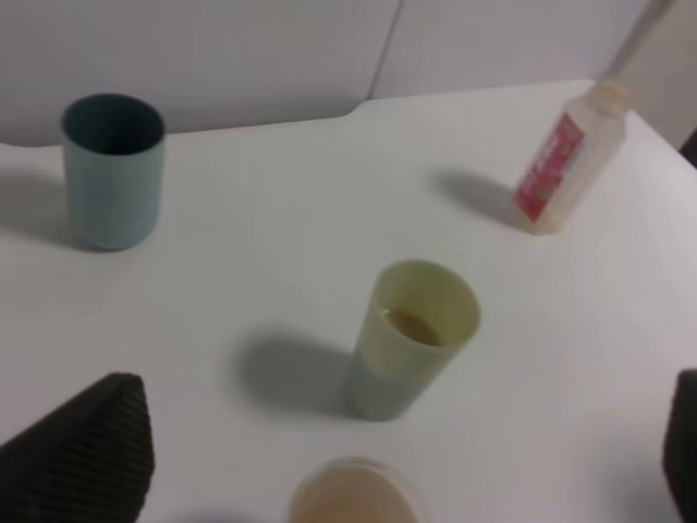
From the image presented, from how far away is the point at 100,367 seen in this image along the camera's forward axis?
1.422ft

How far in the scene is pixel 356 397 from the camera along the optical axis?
0.47 metres

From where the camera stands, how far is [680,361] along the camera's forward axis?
0.64 metres

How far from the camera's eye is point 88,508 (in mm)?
104

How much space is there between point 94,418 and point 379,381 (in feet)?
1.13

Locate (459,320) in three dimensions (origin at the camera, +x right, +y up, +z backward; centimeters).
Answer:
(7.1, -3.8, -44.5)

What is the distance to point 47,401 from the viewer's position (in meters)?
0.41

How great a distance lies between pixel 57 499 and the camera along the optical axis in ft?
0.31

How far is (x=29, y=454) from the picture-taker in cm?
9.2

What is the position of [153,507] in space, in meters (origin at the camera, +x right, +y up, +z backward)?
(-0.116, -0.139, -0.384)

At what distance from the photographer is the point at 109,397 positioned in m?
0.11

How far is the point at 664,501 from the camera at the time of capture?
20.24 inches

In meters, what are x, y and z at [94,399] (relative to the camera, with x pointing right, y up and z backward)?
(-0.042, -0.022, -0.109)
